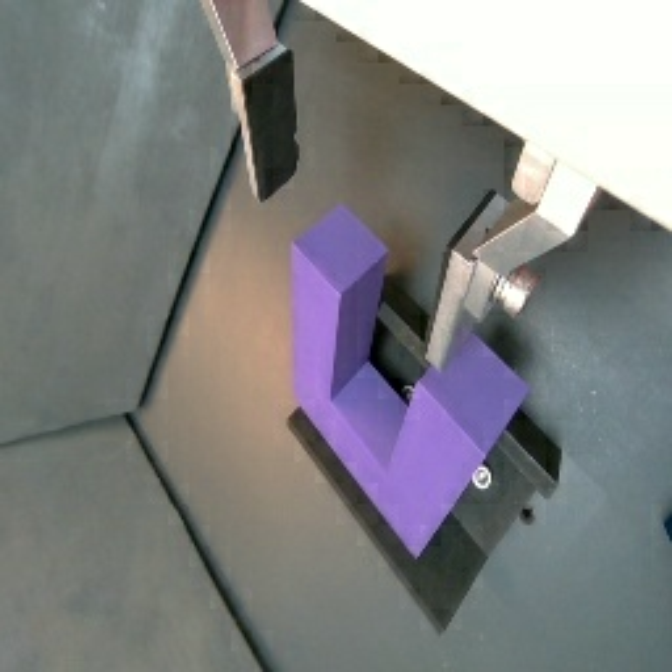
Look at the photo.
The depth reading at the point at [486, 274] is 99 mm.
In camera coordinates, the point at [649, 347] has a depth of 188 mm.
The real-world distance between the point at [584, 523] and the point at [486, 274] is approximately 159 mm.
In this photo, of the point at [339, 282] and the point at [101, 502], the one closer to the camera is the point at [339, 282].
